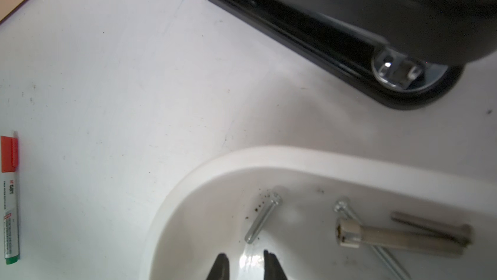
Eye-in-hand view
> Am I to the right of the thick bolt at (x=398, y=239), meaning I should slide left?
No
